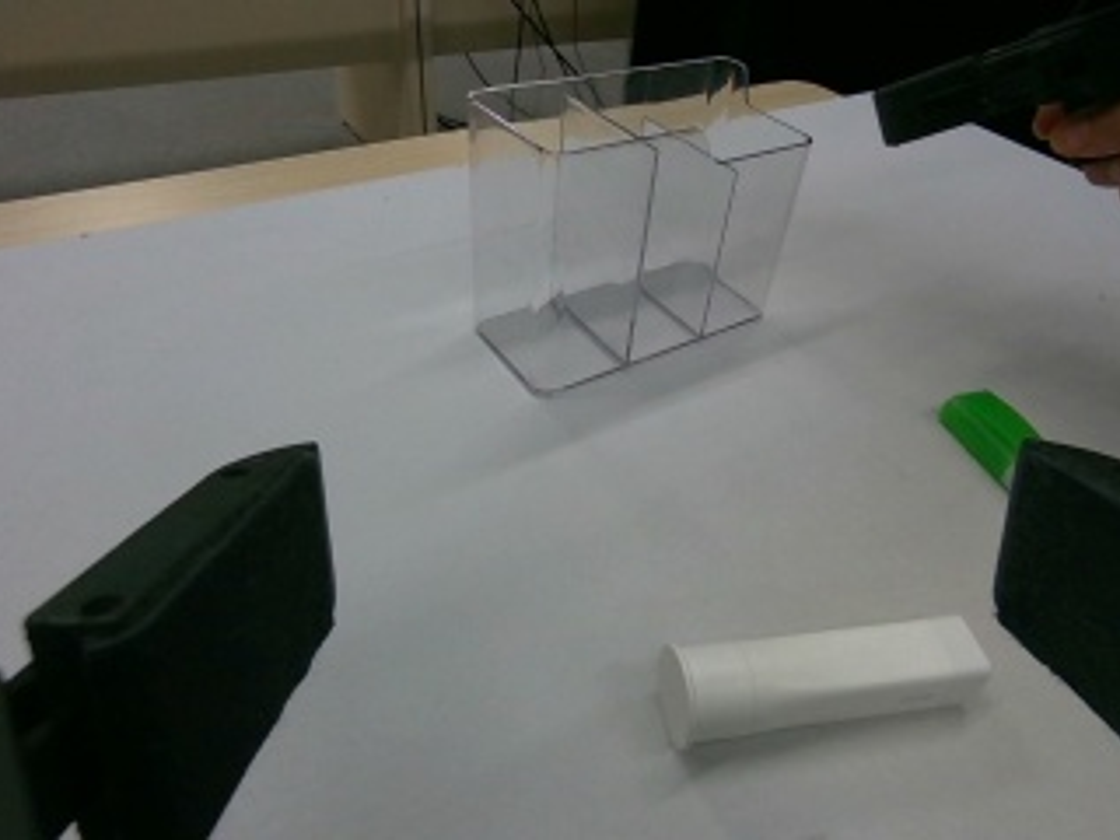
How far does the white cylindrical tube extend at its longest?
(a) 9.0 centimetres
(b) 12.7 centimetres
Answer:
(a)
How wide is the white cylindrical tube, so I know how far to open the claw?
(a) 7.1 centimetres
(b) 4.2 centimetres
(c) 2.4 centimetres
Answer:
(c)
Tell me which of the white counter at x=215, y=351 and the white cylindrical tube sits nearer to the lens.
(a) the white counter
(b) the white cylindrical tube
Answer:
(b)
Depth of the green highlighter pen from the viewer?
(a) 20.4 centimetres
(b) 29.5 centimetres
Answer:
(b)
